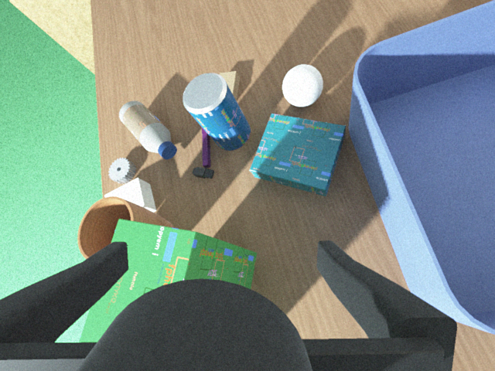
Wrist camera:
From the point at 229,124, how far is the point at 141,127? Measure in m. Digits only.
0.177
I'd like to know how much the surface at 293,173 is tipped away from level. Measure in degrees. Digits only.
0
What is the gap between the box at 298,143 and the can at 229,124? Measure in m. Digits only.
0.034
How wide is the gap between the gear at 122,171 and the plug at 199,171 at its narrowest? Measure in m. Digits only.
0.127
